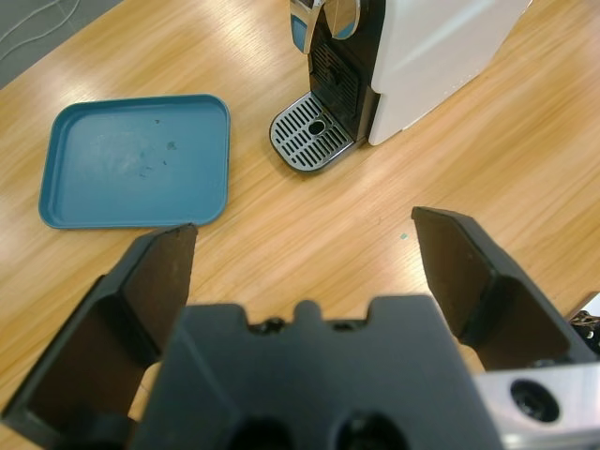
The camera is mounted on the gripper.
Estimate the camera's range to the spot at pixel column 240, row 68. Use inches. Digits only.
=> 14.4
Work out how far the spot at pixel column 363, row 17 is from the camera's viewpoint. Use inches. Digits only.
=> 7.0
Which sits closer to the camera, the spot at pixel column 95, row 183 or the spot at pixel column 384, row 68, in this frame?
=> spot at pixel column 384, row 68
